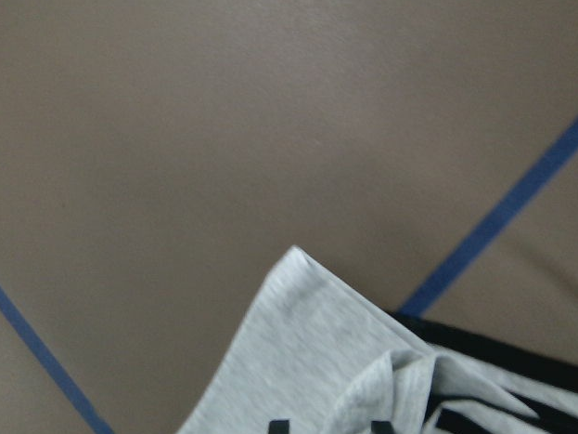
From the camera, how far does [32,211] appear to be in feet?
0.891

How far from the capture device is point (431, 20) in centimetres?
21.6

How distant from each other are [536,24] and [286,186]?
144 millimetres

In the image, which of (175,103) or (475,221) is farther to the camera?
(175,103)

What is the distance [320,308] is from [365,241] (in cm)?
4.1

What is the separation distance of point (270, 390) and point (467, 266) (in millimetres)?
117

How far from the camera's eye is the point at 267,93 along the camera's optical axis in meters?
0.236

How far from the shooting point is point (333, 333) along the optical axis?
0.215 m

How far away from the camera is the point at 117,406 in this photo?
24.9 cm

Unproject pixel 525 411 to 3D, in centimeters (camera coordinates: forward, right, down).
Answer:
(19.1, 10.6, 8.7)

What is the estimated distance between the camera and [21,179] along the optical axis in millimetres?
275

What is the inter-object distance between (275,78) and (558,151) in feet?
0.477

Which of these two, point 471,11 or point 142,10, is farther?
point 142,10

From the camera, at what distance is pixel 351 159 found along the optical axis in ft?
0.727

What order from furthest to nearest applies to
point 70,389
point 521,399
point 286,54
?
point 70,389 > point 286,54 > point 521,399

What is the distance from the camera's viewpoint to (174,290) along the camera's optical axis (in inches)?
9.60

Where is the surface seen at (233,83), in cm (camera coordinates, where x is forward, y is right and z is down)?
(24.1, -3.1, -7.5)

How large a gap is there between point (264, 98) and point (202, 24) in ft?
0.200

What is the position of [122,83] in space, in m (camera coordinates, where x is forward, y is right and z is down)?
(0.261, -0.101, -0.081)

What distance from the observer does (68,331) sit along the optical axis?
0.856 feet

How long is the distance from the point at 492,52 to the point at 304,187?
0.113m

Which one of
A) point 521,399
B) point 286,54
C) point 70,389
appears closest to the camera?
point 521,399

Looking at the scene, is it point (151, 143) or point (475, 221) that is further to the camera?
point (151, 143)
